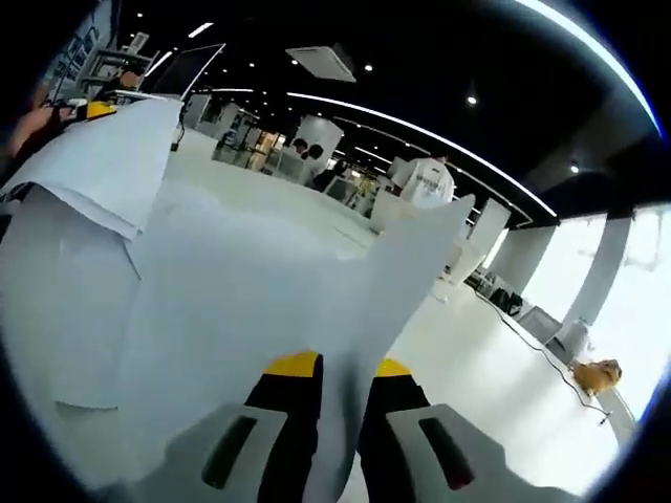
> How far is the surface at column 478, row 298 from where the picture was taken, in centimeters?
Around 70.8 centimeters
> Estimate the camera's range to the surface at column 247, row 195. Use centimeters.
Around 39.1 centimeters
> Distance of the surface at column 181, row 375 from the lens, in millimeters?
Around 69 millimeters
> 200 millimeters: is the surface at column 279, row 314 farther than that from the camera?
No
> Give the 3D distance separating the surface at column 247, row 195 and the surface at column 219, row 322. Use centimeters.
Around 33.5 centimeters
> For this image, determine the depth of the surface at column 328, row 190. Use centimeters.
Around 273.9 centimeters
